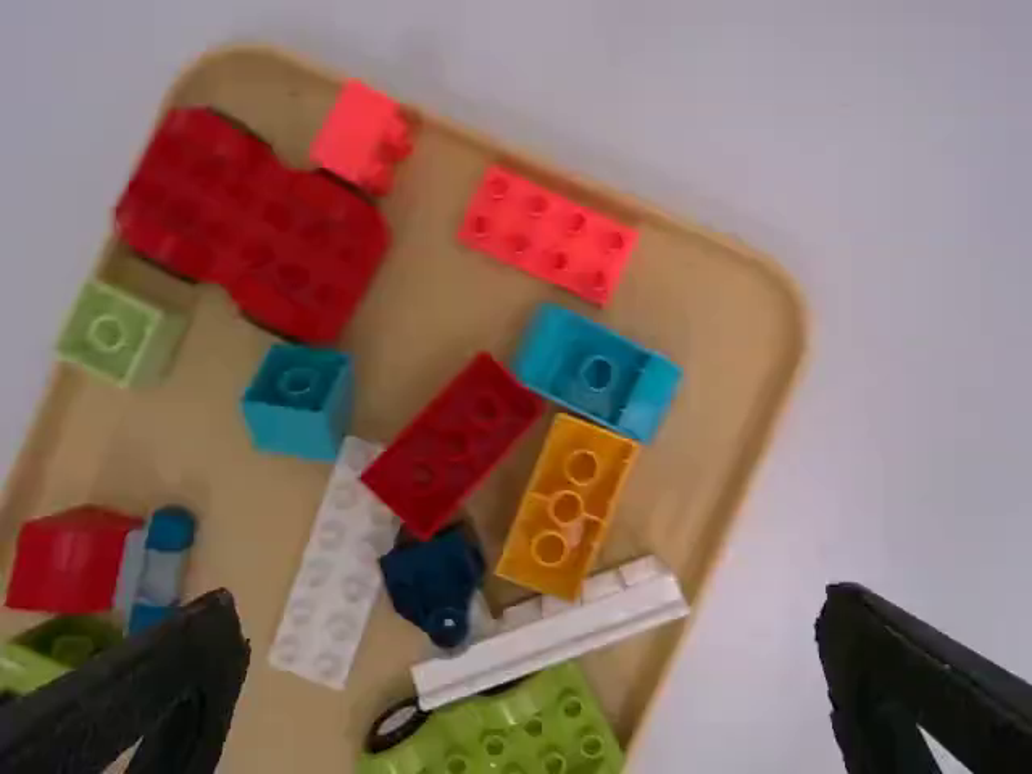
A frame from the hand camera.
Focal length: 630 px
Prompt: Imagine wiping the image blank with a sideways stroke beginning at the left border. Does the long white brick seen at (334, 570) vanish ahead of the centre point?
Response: Yes.

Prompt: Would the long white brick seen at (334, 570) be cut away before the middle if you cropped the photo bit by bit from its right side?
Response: No.

